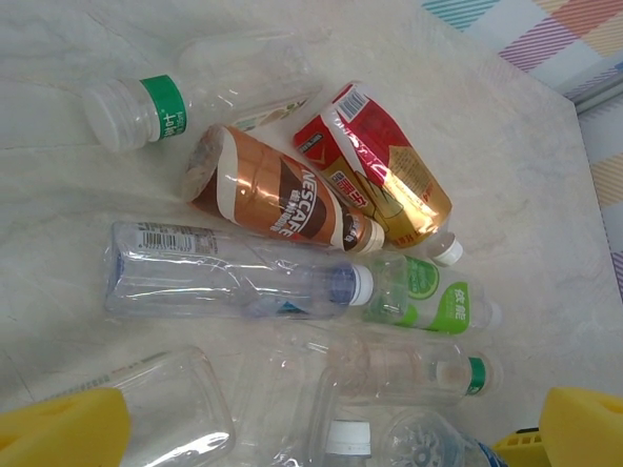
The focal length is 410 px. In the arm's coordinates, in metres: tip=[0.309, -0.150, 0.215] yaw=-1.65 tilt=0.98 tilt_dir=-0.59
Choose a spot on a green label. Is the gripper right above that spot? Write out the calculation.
Green label: pixel (164, 94)
Spot straight below the gripper: (167, 410)
Offset right in the picture ≈ -0.022 m
Offset up in the picture ≈ 0.180 m
Picture right, in the arm's axes = (cos(yaw), sin(yaw)) = (cos(-1.65), sin(-1.65)) = (-0.079, -0.997)
Picture up, in the arm's axes = (-sin(yaw), cos(yaw)) = (0.997, -0.079)
Move = offset right * picture right + offset up * picture up = -0.022 * (-0.079, -0.997) + 0.180 * (0.997, -0.079) = (0.181, 0.008) m
New position = tip + move = (0.309, -0.150) + (0.181, 0.008) = (0.490, -0.142) m
Distance to move = sqrt(0.181^2 + 0.008^2) = 0.181 m
Lined up (within 0.02 m)? 0.181 >= 0.02, so no
